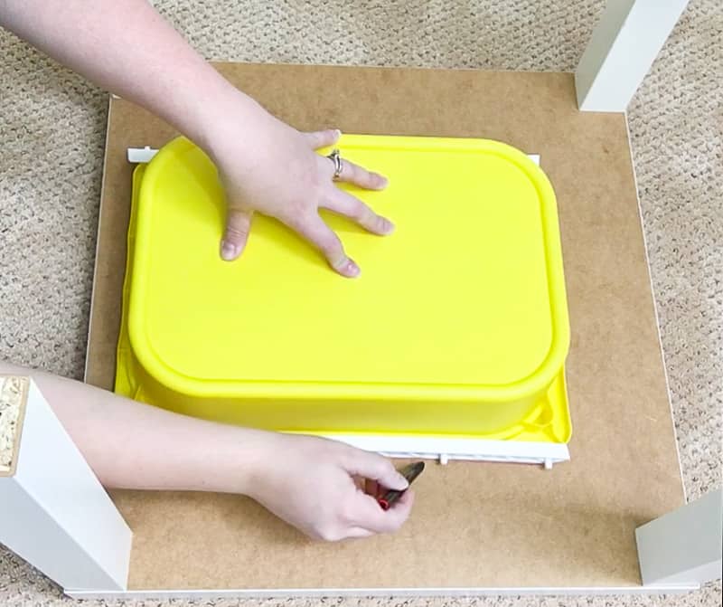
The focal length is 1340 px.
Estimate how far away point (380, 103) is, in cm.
141.8
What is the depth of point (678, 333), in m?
1.364
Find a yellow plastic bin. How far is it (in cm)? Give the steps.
Location: (369, 330)
Opposite edges: (123, 301), (564, 301)
Size in the image = 564 - 123 = 441 px
Physical size: about 40.0 cm
Depth = focal length * physical size / size in the image = 1340 * 40.0 / 441 = 121.5 cm
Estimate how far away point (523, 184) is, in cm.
126.9
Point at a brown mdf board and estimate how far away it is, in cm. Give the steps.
Location: (457, 493)
Opposite edges: (385, 588), (521, 72)
Size in the image = sqrt((521 - 385)^2 + (588 - 72)^2) = 534 px
Physical size: about 51.0 cm
Depth = focal length * physical size / size in the image = 1340 * 51.0 / 534 = 128.0 cm
